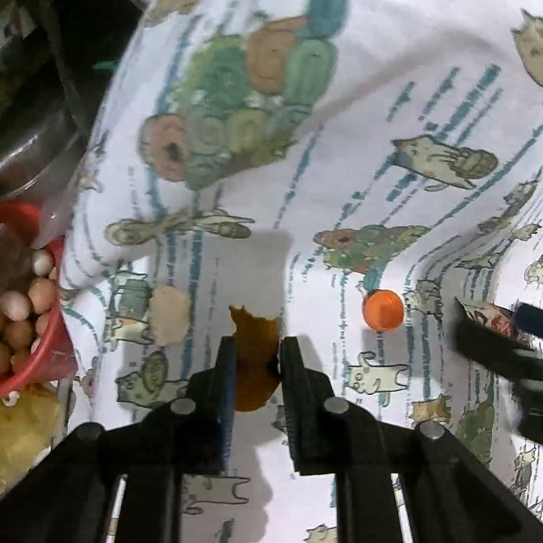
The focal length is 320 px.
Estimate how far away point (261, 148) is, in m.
0.107
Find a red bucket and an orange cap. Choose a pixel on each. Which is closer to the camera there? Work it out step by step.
Red bucket: at (5, 211), depth ≈ 29.8 cm
Orange cap: at (382, 308), depth ≈ 22.3 cm
Comparison: 22.3 < 29.8
Answer: orange cap
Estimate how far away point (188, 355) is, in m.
0.194
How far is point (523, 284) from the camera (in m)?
0.234
